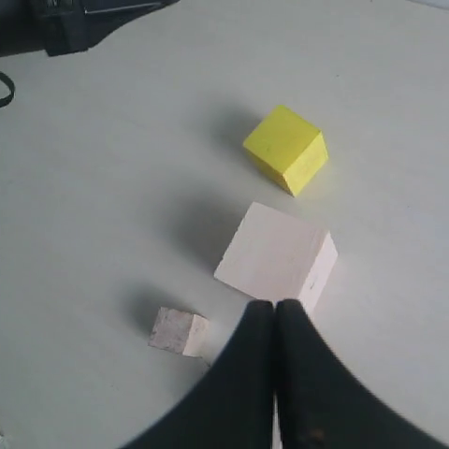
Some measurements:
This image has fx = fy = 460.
Query: Which of the bright yellow cube at (285, 145) or the small cube at (180, 331) sits with a smaller gap to the image's upper border?
Result: The bright yellow cube.
Query: If x-coordinates increased from the right edge toward the left edge, would the bright yellow cube at (285, 145) have a higher x-coordinate than the small cube at (180, 331)?
Result: No.
Query: A caption banner slides in from one edge of the photo. From which edge, bottom or top, must it come to cover the bright yellow cube at (285, 145) before the small cube at (180, 331)?
Result: Top.
Query: From the camera's view, which way would the small cube at (180, 331) have to be slid to move it toward the gripper, right or left?
Result: Right.
